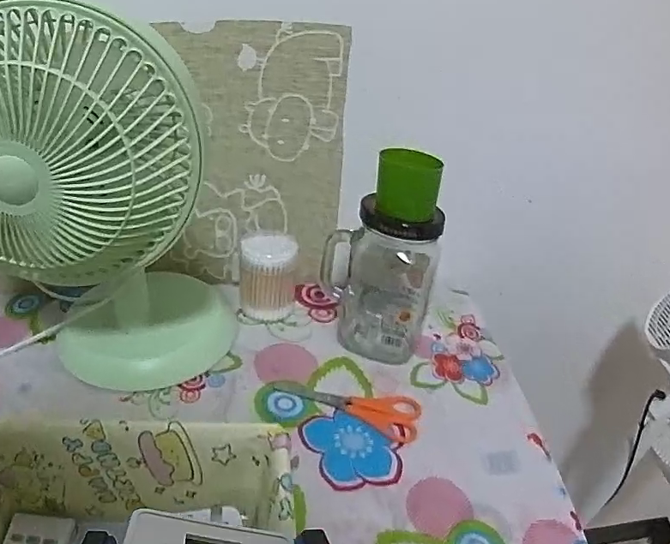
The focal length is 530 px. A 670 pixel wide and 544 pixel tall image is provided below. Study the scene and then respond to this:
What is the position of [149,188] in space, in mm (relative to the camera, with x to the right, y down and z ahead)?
(-108, -54, 305)

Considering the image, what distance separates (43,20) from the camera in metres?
0.24

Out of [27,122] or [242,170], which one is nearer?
[27,122]

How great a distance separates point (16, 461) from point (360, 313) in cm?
31.1

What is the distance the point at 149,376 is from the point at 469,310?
1.192ft

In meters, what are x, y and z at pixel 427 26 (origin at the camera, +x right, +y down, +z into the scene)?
(0.105, -0.253, 0.494)

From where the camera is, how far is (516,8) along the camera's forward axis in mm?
494

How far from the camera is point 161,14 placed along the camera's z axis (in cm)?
44.4

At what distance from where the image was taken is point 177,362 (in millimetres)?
442

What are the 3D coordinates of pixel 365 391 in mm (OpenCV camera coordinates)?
(28, 104, 460)

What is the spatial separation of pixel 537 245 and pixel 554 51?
244mm

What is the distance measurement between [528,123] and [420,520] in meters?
0.44

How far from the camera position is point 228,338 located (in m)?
0.49

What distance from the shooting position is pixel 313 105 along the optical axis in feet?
1.71

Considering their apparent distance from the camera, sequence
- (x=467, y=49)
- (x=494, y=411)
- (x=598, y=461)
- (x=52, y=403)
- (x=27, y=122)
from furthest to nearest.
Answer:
(x=598, y=461), (x=467, y=49), (x=494, y=411), (x=52, y=403), (x=27, y=122)

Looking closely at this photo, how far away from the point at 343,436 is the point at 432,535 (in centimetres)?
11.1

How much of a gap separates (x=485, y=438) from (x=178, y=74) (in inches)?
14.29

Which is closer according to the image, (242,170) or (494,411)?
(494,411)

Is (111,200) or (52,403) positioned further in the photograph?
(52,403)

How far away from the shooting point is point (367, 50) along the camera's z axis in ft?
1.64

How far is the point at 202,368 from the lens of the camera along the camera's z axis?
17.79 inches

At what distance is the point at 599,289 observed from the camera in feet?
2.29

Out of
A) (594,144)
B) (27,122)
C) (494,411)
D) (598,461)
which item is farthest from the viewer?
(598,461)
